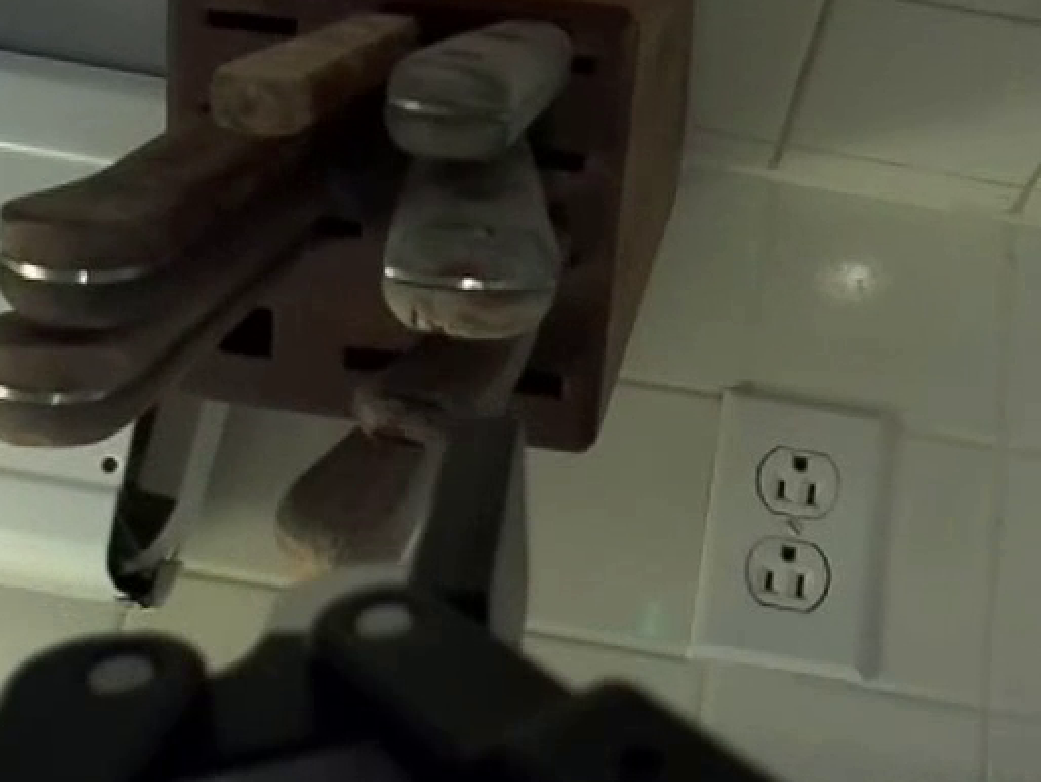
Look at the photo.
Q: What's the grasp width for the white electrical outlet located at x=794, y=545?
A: 7.0 centimetres
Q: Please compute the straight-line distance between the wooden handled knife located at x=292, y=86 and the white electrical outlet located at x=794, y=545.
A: 37.8 centimetres
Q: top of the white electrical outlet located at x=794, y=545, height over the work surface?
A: 20.9 centimetres
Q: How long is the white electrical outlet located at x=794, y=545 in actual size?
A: 10.8 centimetres
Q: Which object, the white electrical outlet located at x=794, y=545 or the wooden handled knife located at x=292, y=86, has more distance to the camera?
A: the white electrical outlet
